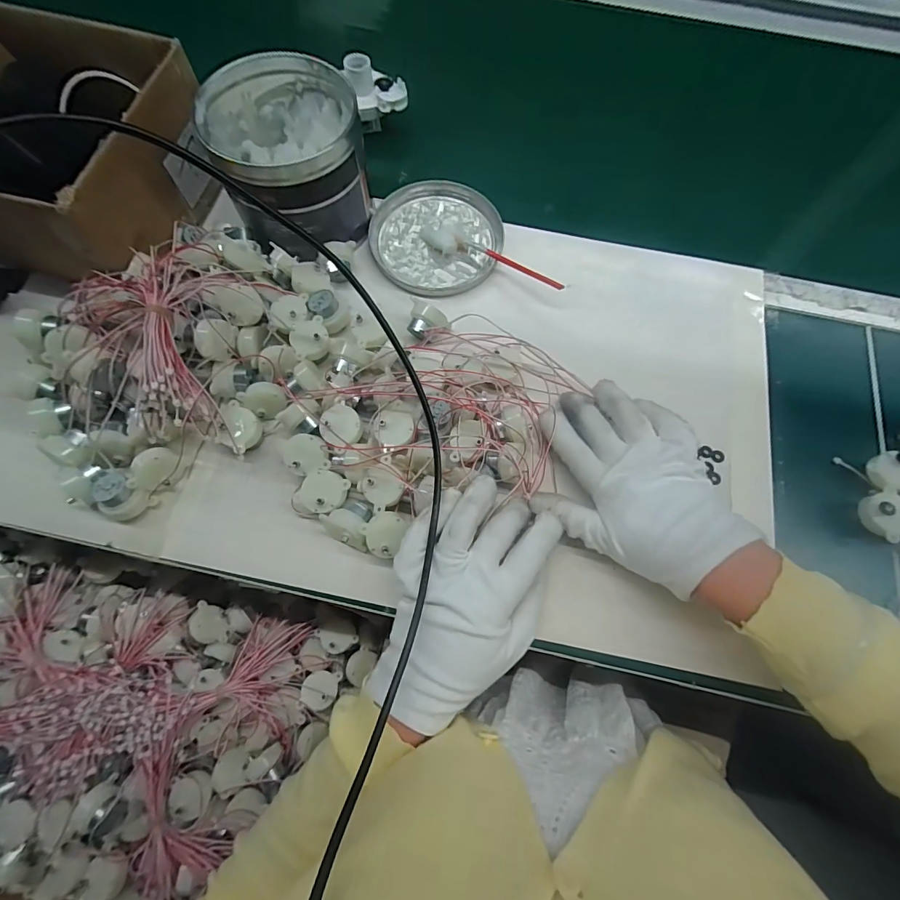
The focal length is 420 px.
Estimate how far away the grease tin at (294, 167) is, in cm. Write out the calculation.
Opposite edges: (293, 51), (294, 255)
Real size: about 18.6 cm
Size in pixels = sqrt((294 - 293)^2 + (255 - 51)^2) = 204 px
Depth = focal length * real size / size in pixels = 420 * 18.6 / 204 = 38.3 cm
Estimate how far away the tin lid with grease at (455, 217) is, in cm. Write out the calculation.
Opposite edges: (368, 239), (504, 239)
Real size: about 13.6 cm
Size in pixels = 504 - 368 = 136 px
Depth = focal length * real size / size in pixels = 420 * 13.6 / 136 = 42.0 cm
